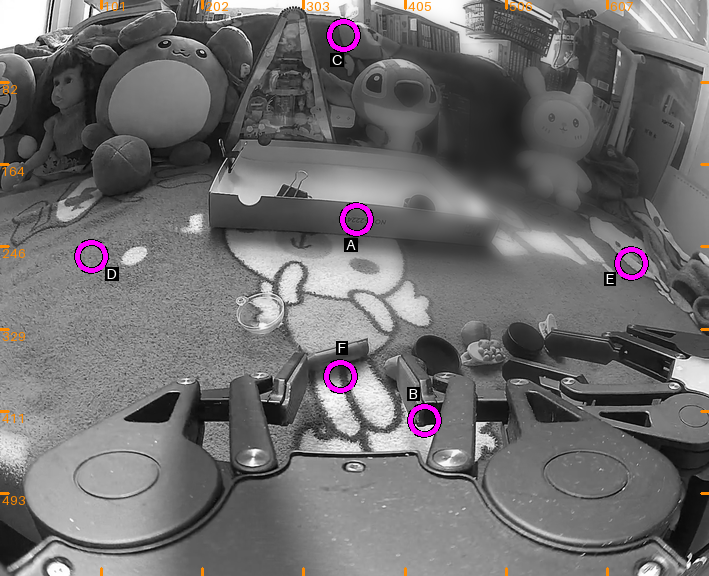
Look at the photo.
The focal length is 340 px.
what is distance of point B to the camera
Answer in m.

Around 0.103 metres

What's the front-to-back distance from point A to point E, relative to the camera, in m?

Around 0.109 metres

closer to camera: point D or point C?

Point D

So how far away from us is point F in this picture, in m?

Around 0.188 metres

